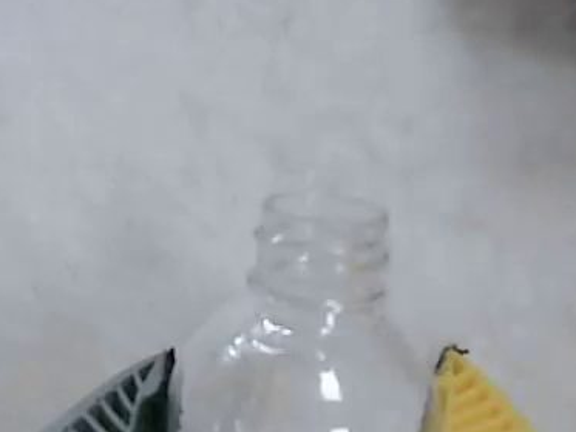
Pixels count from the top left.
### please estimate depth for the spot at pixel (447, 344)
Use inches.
I'd say 6.4 in.

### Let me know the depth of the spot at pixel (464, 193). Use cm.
That's 17.2 cm.

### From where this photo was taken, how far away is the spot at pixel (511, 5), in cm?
Close to 18.2 cm.

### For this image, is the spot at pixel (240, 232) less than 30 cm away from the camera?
Yep

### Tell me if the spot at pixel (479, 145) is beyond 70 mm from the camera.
Yep

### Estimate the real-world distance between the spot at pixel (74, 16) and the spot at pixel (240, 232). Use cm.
That's roughly 8.3 cm.

